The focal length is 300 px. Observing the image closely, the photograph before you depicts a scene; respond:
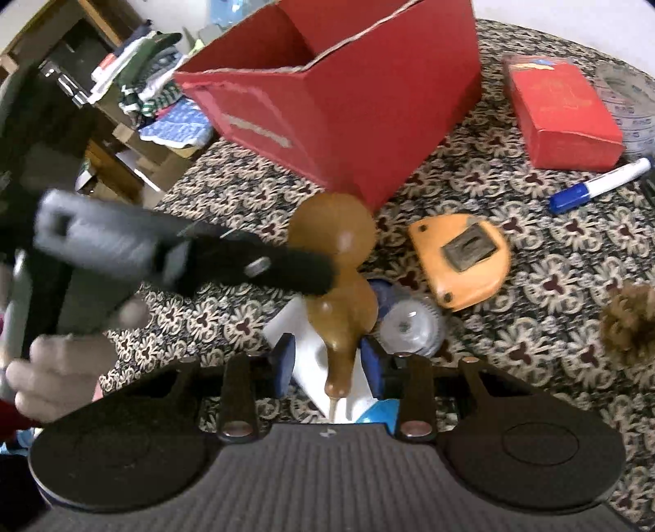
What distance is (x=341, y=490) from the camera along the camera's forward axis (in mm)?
40

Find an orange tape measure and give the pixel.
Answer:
(459, 262)

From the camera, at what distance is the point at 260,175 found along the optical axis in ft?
1.030

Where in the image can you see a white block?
(303,332)

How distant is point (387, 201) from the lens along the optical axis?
23.3 centimetres

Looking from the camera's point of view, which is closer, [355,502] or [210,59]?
[355,502]

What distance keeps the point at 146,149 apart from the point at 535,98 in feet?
4.586

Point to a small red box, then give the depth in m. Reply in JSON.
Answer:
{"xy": [561, 111], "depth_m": 0.155}

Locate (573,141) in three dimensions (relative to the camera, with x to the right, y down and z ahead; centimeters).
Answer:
(18.9, -9.6, 16.3)

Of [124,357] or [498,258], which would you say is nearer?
[498,258]

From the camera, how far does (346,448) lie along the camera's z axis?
0.167 feet

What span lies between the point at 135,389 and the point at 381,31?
0.674ft

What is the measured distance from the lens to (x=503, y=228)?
18.2 cm

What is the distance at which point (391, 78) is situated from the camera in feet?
0.547

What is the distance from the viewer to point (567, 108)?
0.154 m

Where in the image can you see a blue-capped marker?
(598,186)

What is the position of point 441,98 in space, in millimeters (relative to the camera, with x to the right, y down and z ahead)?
(92, -136, 208)

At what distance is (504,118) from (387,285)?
198mm

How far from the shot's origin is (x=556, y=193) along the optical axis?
0.555 ft

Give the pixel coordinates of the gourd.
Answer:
[340, 282]

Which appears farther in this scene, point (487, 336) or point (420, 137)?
point (420, 137)

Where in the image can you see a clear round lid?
[409, 327]

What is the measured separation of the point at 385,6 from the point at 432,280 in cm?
31.2
